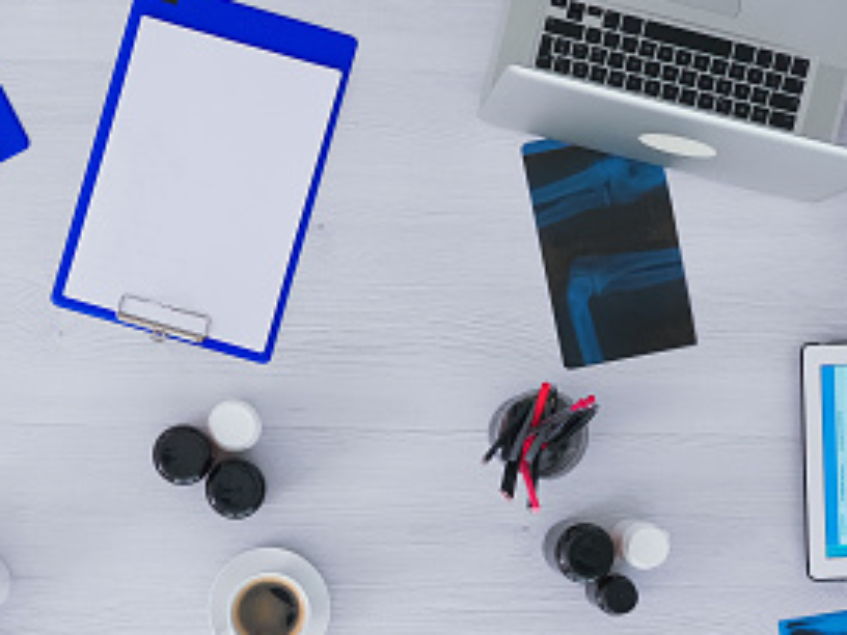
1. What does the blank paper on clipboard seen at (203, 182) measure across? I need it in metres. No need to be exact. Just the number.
0.2
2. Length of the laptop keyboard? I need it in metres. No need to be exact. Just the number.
0.3
